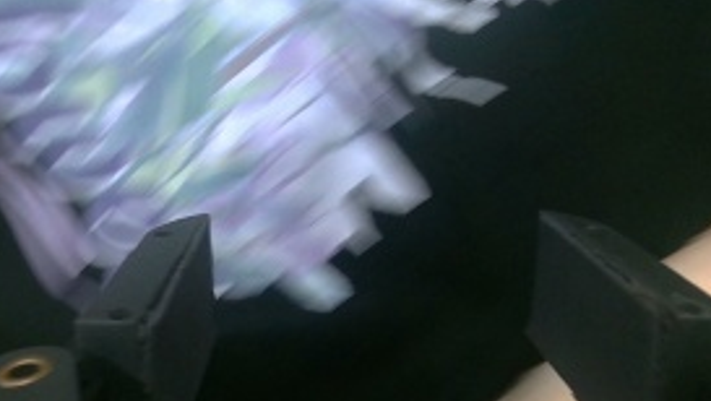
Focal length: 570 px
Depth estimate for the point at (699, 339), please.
I'd say 6.7 centimetres.
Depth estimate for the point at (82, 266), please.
I'd say 15.8 centimetres.
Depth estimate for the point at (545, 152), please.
I'd say 17.2 centimetres.
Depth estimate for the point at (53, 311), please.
I'd say 14.9 centimetres.
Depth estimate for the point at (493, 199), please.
I'd say 16.4 centimetres.
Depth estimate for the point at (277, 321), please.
I'd say 13.8 centimetres.
